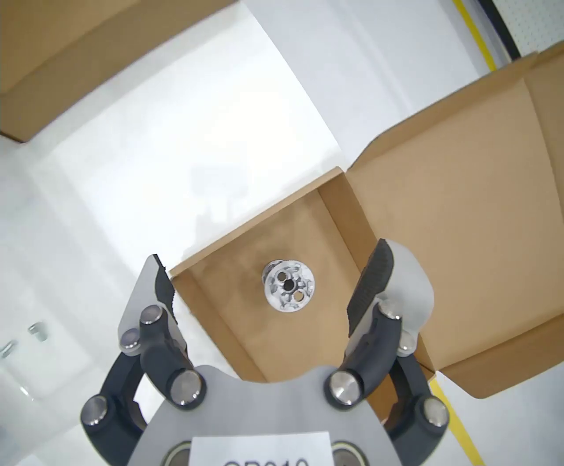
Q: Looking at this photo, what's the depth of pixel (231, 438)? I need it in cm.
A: Around 4.8 cm.
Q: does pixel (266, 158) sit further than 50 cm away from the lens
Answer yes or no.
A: No.
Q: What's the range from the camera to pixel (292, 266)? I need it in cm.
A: Roughly 22.6 cm from the viewpoint.
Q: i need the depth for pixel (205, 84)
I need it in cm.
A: Depth: 25.1 cm.
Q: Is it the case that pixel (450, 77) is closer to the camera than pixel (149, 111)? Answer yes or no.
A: No.
